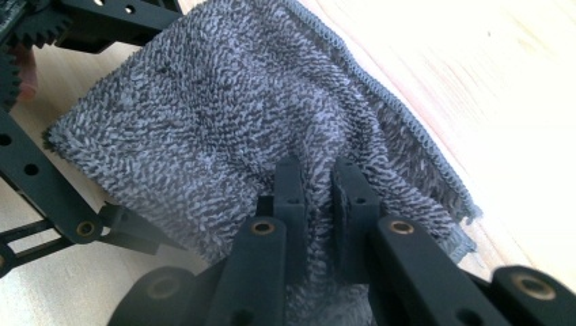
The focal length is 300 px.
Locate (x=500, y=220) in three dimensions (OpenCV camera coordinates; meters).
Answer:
(0.123, 0.034, 0.169)

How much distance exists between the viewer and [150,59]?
9.1 cm

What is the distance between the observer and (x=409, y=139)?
0.10 m

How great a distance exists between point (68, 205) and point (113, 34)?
2.58 inches

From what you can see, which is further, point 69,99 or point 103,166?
point 69,99

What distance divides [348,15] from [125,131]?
0.17m

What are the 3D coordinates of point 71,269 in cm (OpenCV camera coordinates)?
(-9.5, 4.7, 12.9)

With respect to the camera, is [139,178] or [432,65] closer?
[139,178]

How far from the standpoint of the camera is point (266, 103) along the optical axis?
0.302ft

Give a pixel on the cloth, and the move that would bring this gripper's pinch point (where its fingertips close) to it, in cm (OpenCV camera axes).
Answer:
(205, 129), offset (-3.4, -1.7, -2.2)

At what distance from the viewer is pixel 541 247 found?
0.17 m

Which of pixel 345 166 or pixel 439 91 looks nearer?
pixel 345 166

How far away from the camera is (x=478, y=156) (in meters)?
0.18

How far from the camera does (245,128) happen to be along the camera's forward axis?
91mm

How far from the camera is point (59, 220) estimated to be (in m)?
0.09

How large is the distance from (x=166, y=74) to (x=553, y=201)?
0.22 meters

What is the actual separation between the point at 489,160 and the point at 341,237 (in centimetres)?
15.3

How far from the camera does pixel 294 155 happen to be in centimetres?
9.3
